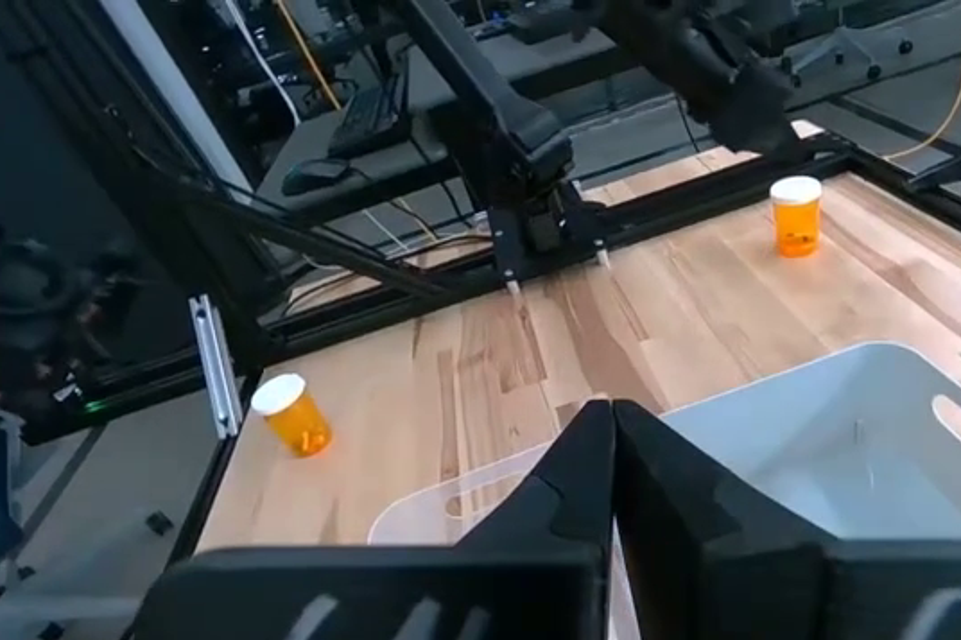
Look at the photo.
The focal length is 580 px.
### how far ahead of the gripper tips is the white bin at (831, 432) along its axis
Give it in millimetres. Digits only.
230

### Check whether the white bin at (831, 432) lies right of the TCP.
Yes

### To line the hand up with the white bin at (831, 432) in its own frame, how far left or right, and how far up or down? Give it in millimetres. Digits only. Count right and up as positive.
[162, -141]

